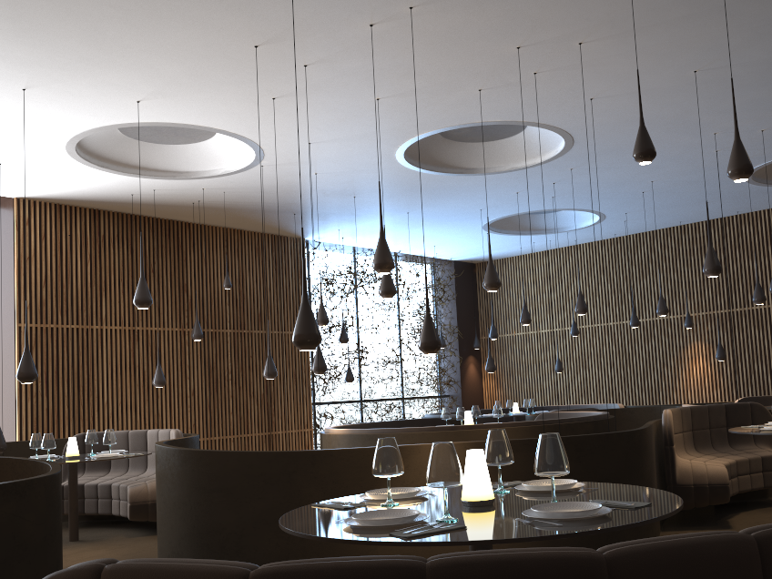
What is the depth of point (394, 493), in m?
3.819
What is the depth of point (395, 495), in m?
3.825
